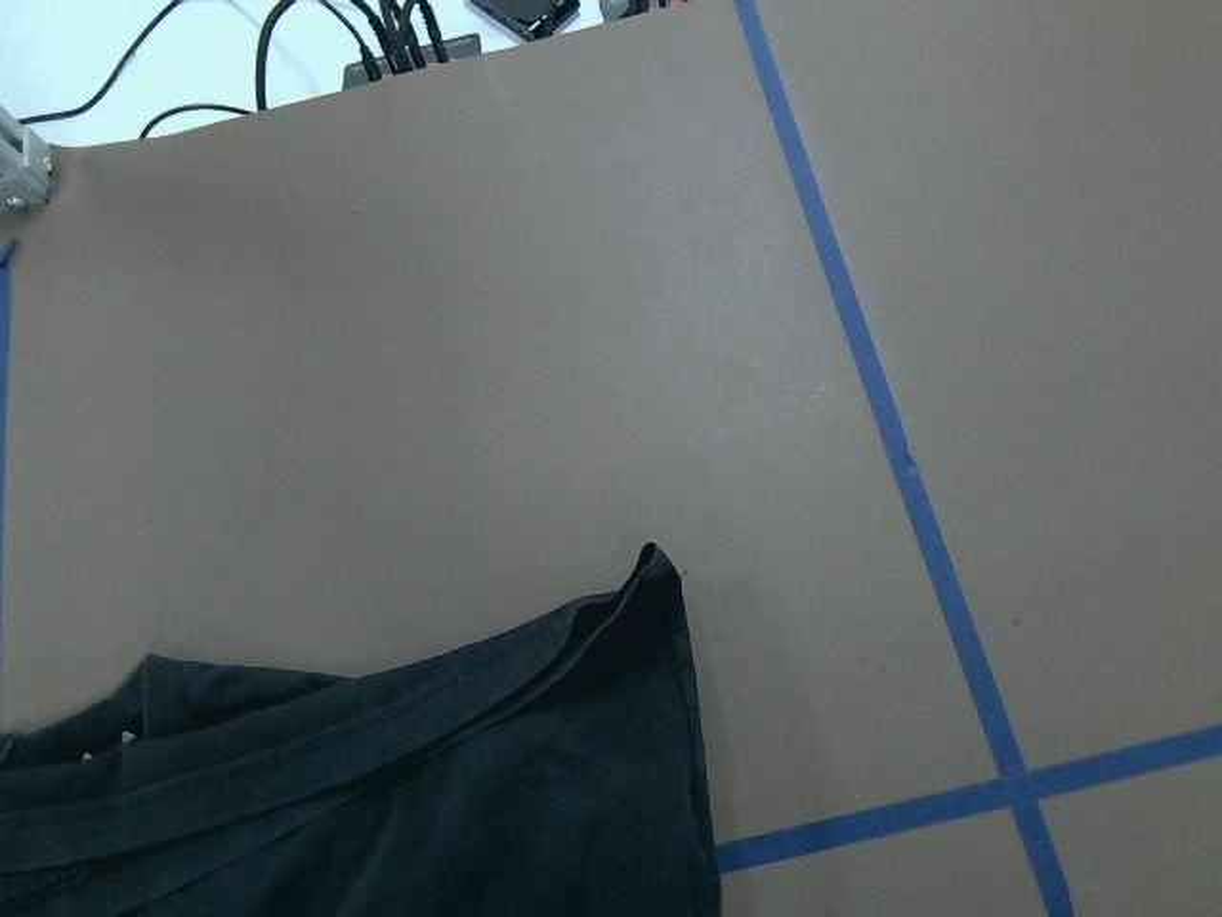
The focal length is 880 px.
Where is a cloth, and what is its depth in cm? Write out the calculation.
Position in the image: (516, 772)
Opposite edges: (39, 730), (699, 730)
Apparent size = 699 - 39 = 660 px
Real size ~ 27.3 cm
Distance = focal length * real size / apparent size = 880 * 27.3 / 660 = 36.4 cm
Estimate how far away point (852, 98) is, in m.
0.43
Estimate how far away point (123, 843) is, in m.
0.34
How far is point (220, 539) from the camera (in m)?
0.39
